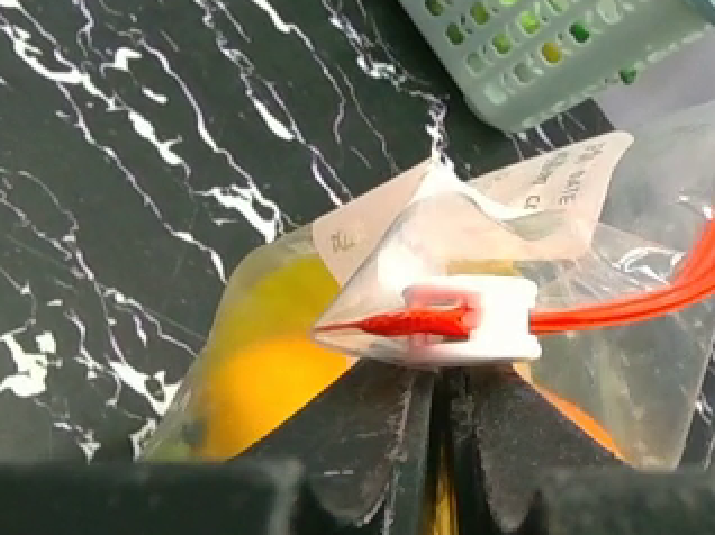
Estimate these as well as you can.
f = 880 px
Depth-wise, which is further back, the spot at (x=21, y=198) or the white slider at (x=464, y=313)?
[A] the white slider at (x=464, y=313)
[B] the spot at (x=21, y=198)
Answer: B
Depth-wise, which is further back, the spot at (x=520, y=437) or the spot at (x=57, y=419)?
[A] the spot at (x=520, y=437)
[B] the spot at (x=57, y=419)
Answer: B
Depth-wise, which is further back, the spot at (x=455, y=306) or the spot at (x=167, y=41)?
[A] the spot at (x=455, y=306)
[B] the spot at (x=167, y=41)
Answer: B
